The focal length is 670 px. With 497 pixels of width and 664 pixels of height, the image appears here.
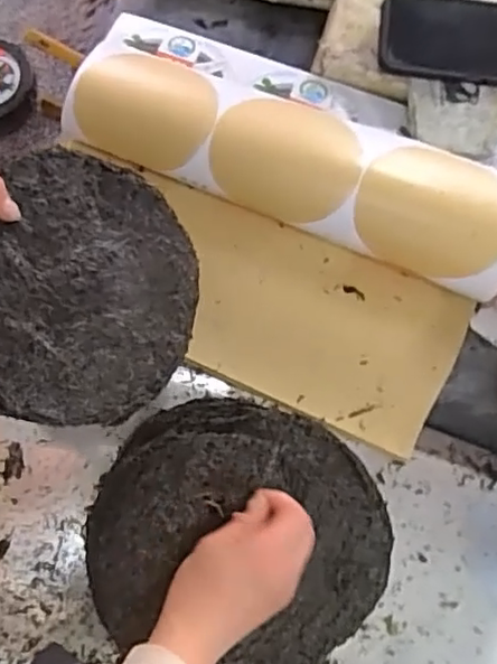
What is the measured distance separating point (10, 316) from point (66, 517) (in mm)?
257

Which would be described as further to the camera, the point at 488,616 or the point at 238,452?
the point at 488,616

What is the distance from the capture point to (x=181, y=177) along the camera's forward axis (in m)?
0.651

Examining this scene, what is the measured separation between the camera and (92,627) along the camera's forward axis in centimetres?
60.1

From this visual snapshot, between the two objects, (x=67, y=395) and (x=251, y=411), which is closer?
(x=67, y=395)

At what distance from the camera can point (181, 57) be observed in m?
0.669

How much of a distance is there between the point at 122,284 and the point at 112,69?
29.9 centimetres

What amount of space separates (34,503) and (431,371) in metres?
0.394

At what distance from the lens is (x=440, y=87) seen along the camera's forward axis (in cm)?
66.7

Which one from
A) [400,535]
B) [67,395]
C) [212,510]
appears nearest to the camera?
[67,395]

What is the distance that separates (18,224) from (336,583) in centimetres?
36.1

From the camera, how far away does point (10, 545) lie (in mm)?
600

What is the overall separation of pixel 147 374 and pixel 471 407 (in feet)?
1.111

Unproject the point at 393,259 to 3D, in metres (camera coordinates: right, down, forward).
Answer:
(0.125, -0.066, 0.651)

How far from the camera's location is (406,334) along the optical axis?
669 mm

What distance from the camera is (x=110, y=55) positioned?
26.10 inches

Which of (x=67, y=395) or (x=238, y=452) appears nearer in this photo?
(x=67, y=395)

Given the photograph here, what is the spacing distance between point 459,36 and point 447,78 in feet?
0.186

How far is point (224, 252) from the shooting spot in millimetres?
658

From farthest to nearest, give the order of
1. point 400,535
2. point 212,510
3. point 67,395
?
point 400,535, point 212,510, point 67,395

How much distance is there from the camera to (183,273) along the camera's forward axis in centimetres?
50.7

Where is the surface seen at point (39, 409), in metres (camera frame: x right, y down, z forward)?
(-0.143, 0.053, 0.440)

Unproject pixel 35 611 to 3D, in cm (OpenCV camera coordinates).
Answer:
(-19.8, 25.9, 59.4)
